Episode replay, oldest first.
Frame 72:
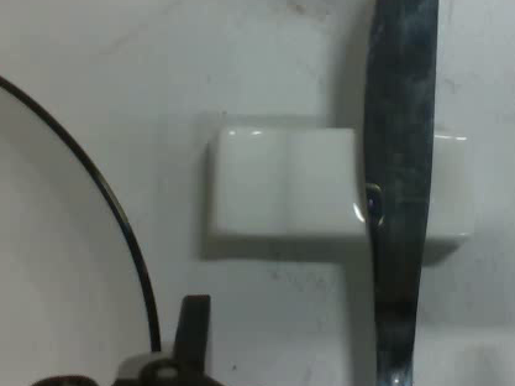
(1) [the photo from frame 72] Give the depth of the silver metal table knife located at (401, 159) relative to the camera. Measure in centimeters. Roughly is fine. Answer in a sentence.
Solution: The depth of the silver metal table knife located at (401, 159) is 20 centimeters.
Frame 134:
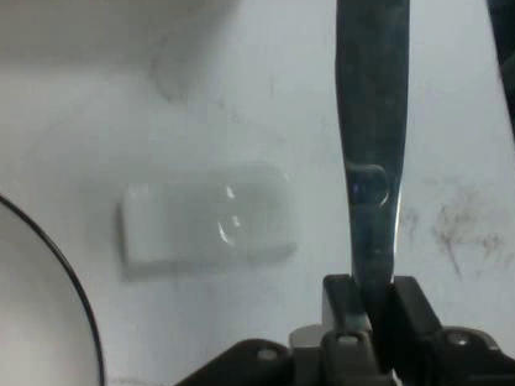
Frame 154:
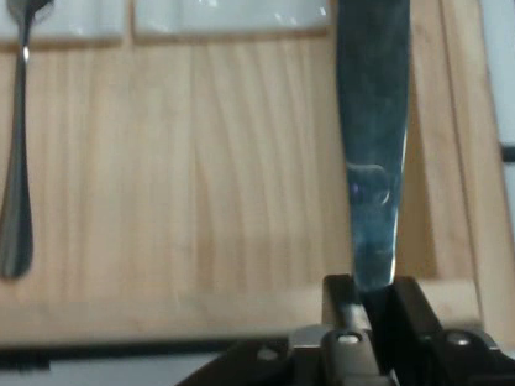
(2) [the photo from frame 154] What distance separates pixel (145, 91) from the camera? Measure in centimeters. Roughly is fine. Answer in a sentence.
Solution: Relative to the camera, pixel (145, 91) sits at a depth of 43 centimeters.
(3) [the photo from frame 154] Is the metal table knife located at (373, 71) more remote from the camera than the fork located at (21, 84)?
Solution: no
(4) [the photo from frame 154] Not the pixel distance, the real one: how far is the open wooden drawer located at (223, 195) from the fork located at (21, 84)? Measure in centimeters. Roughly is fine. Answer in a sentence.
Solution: The distance from the open wooden drawer located at (223, 195) to the fork located at (21, 84) is 13 centimeters.
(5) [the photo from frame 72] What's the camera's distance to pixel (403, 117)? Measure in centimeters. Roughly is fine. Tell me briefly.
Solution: Pixel (403, 117) lies at roughly 20 centimeters from the camera.
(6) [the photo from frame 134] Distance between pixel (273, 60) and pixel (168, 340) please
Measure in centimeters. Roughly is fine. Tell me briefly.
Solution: As the crow flies, pixel (273, 60) to pixel (168, 340) is 13 centimeters.
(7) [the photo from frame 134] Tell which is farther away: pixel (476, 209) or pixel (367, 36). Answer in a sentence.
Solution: In terms of distance to the camera, between pixel (476, 209) and pixel (367, 36) the larger belongs to pixel (476, 209).
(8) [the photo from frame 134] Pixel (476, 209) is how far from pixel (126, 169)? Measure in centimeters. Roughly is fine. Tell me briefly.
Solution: Between pixel (126, 169) and pixel (476, 209), the distance is 15 centimeters.
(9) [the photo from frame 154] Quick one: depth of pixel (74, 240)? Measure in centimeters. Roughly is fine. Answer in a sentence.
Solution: By my estimate, pixel (74, 240) is 41 centimeters from the camera.
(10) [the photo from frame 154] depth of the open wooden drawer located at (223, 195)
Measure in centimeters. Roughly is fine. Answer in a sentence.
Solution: The depth of the open wooden drawer located at (223, 195) is 41 centimeters.
